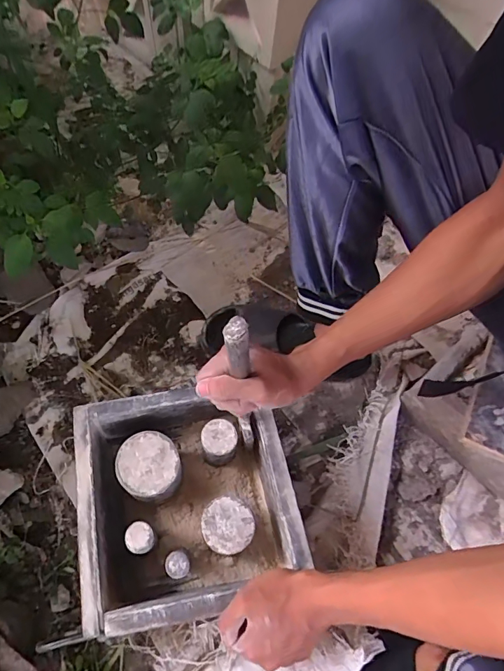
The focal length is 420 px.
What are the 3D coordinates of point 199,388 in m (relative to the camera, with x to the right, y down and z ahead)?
(-0.051, 0.050, 0.388)

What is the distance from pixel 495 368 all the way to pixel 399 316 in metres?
0.233

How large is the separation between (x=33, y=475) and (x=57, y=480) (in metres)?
0.035

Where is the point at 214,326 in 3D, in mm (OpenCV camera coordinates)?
(-65, -15, 676)

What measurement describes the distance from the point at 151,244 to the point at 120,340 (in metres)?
0.204

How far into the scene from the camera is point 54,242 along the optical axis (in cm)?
51.0

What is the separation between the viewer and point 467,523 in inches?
24.40

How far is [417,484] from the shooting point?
0.643 m

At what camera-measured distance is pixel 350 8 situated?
0.367 meters

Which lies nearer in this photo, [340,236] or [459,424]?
[340,236]

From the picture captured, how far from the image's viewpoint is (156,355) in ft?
2.250

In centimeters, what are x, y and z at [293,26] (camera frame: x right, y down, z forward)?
(6.3, -51.3, 71.0)

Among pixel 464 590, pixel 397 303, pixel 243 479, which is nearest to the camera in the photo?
pixel 464 590

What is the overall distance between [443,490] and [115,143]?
0.844 meters

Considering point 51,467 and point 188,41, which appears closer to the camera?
point 51,467

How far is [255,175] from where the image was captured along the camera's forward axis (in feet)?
2.323

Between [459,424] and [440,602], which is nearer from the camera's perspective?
[440,602]

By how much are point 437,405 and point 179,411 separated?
35.3 cm

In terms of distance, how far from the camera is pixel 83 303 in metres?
0.697

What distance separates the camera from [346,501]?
23.69 inches

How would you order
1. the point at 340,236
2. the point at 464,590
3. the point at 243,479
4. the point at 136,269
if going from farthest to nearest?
1. the point at 136,269
2. the point at 243,479
3. the point at 340,236
4. the point at 464,590

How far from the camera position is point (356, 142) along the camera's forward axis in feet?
1.364

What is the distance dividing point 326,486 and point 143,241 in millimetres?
522
